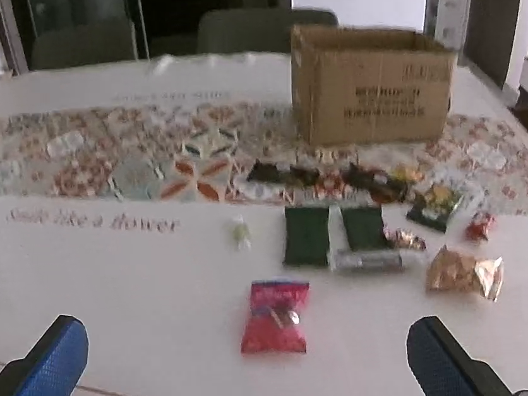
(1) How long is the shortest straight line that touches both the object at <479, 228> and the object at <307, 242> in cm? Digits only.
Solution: 16.6
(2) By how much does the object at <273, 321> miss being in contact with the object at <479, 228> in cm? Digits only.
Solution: 20.6
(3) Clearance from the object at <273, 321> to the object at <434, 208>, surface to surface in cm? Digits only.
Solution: 16.9
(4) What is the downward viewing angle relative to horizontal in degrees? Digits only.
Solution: 39
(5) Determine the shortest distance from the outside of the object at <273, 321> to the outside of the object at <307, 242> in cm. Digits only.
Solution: 3.7
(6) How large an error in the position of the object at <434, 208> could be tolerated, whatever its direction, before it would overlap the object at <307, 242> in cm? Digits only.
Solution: 10.2
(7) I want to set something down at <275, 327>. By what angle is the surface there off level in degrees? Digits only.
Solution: 2
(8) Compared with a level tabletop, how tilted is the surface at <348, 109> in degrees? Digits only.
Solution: 89
